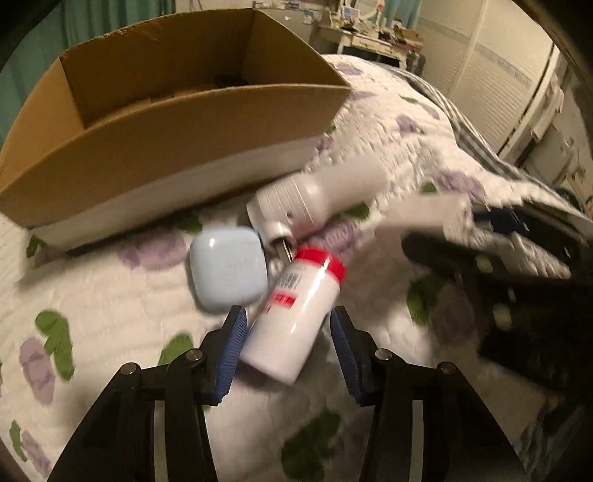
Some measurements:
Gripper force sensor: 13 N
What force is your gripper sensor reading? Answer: My gripper force sensor is reading 13 N.
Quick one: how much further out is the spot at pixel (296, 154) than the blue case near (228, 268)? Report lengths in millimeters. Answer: About 26 mm further away.
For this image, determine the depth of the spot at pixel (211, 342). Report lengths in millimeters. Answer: About 85 mm.
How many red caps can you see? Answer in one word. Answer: One
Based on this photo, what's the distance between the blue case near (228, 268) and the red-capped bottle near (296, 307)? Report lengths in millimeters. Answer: About 41 mm apart.
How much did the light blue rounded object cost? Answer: I can't tell its price.
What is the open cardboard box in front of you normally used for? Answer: It is normally used for storing or carrying things.
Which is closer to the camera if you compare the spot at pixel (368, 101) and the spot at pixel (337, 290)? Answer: The spot at pixel (337, 290) is closer to the camera.
